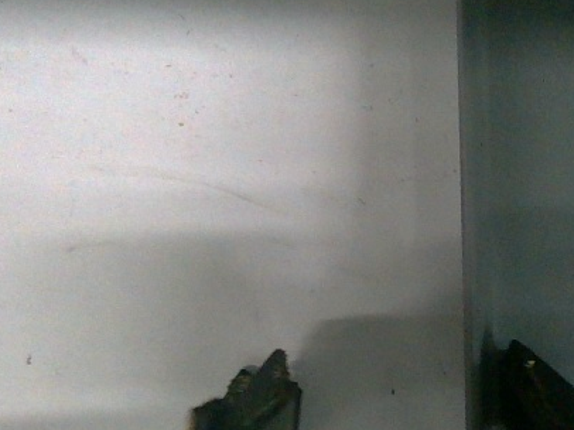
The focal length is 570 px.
Input: Camera-to-point at 407,301 range? No need to be exact. Use a full sentence.
Output: Measured from the camera, the point at 407,301 is 4 inches away.
Input: what depth is the point at 47,381 at
No need to be exact. Use a full sentence.
Output: The scene depth at the point at 47,381 is 4 inches.
Input: depth of the point at 375,351
No need to be exact. Use a full sentence.
Output: From where the picture was taken, the point at 375,351 is about 4 inches away.
Input: If I drew a straight line from the point at 375,351 to the point at 47,381, how long would it be? No need to be exact. Use a full sentence.
Output: The distance separating the point at 375,351 and the point at 47,381 is roughly 2 inches.
Input: How far away does the point at 472,408 sit from the point where this was shot? No need to be exact. Use a full sentence.
Output: The depth of the point at 472,408 is 4 inches.
Input: If you stretched a string from the point at 472,408 straight to the point at 64,98, how long would it be? No need to be exact. Use a full sentence.
Output: The vector from the point at 472,408 to the point at 64,98 has a length of 4 inches.
